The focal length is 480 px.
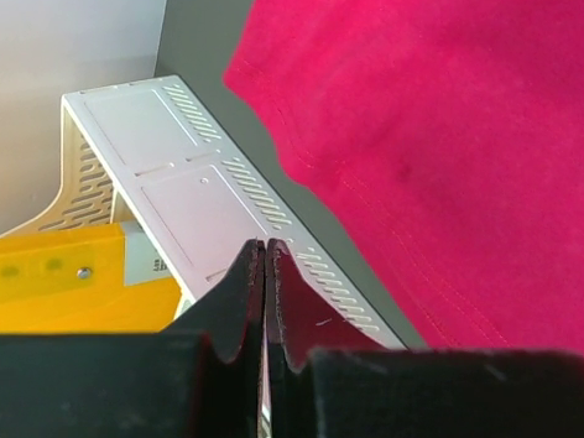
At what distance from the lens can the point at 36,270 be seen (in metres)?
0.252

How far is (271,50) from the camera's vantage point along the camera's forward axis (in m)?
0.262

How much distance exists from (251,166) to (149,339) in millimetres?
290

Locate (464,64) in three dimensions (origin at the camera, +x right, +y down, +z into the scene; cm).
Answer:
(6.9, -6.2, 19.3)

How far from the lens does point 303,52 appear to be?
9.75 inches

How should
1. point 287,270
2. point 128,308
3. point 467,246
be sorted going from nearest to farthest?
point 287,270 → point 467,246 → point 128,308

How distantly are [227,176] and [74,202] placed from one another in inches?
6.03

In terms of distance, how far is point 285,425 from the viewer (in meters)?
0.058

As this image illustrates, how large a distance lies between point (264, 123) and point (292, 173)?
0.038 metres

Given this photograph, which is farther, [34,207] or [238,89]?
[34,207]

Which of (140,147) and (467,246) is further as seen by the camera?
(140,147)

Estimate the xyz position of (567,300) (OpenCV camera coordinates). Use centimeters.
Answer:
(10.7, 3.1, 19.5)

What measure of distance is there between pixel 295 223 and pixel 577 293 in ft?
0.512

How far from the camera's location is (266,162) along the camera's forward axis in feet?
1.021

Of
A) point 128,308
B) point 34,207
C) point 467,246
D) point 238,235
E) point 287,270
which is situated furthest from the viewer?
point 34,207

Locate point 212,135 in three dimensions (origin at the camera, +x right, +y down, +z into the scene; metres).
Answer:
(-0.055, -0.057, 0.327)

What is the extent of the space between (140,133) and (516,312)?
23.5 centimetres

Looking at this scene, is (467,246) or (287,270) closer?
(287,270)

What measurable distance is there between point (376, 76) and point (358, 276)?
0.116m

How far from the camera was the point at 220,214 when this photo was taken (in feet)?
0.941

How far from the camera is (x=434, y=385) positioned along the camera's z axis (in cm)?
3.3

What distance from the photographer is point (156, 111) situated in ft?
1.059

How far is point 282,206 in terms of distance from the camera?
1.010ft
